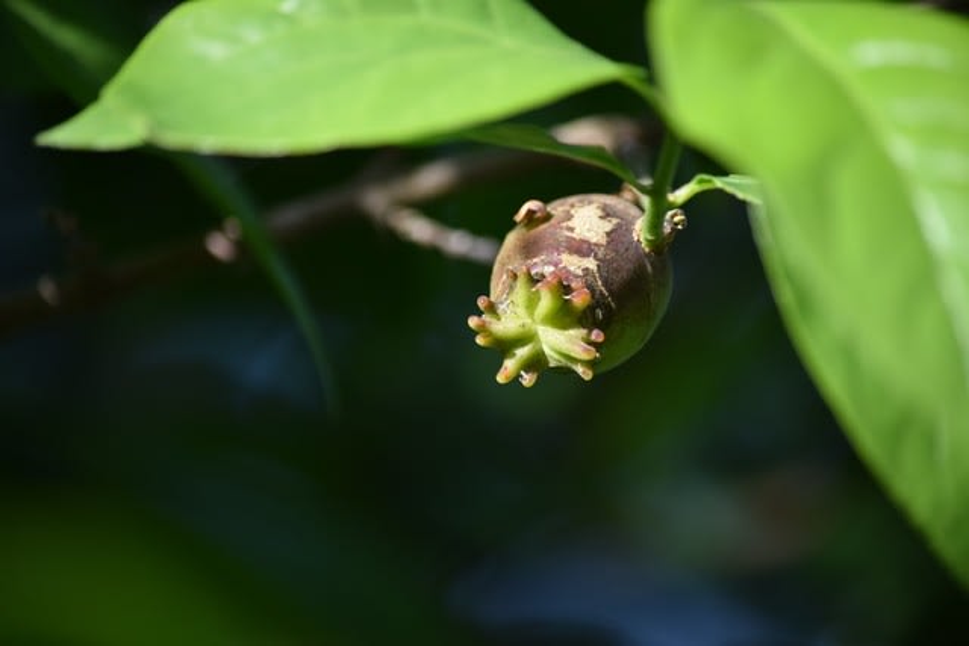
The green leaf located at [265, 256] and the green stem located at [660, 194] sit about 9.5 centimetres from each other.
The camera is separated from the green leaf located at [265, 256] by 37.6 centimetres.
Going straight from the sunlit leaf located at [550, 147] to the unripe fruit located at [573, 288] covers 1.8 centimetres.
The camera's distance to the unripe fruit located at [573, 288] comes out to 30.2 centimetres.
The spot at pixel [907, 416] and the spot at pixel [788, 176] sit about 2.9 centimetres from each other.
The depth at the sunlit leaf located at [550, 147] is 30.0 centimetres.
